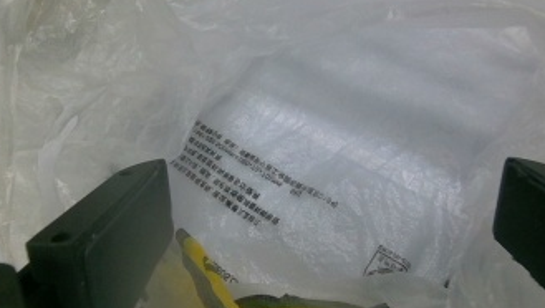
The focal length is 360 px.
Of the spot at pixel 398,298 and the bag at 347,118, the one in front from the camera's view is the spot at pixel 398,298.
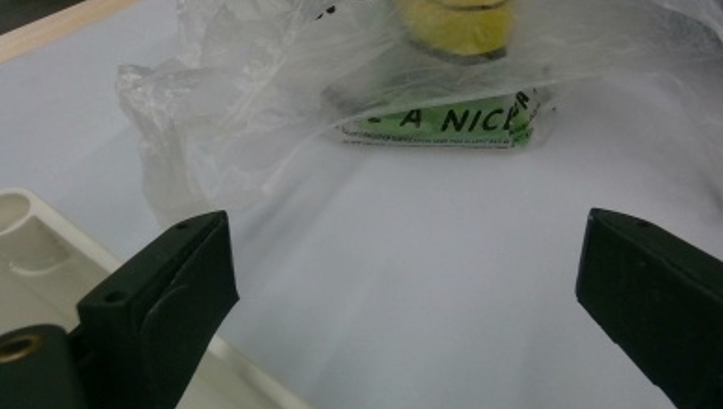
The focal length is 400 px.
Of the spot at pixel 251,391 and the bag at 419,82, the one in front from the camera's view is the spot at pixel 251,391.
